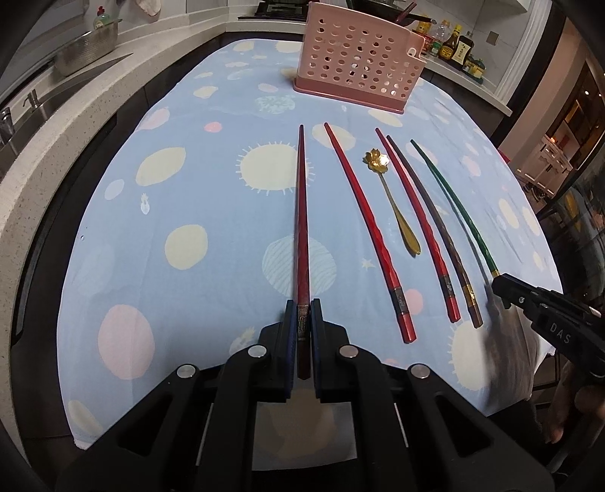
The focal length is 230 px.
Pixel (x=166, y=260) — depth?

14 cm

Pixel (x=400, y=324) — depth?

14 cm

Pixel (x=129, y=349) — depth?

10 cm

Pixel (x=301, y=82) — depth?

28 cm

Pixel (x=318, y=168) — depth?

20 cm

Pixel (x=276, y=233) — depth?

16 cm

